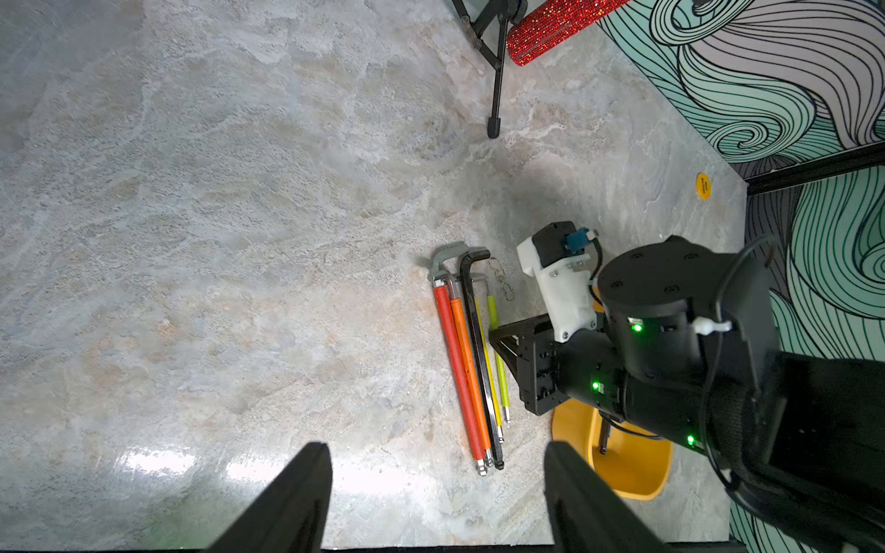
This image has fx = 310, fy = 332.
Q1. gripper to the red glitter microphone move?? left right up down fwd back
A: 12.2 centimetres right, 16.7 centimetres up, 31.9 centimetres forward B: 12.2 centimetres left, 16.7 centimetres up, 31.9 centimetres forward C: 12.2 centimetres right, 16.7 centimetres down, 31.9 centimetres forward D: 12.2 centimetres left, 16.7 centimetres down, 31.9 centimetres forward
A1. A: 12.2 centimetres right, 16.7 centimetres up, 31.9 centimetres forward

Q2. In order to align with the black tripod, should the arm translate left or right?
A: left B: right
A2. B: right

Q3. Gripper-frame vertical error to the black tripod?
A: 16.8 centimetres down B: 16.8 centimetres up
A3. B: 16.8 centimetres up

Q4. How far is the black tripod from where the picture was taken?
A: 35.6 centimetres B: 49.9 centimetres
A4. A: 35.6 centimetres

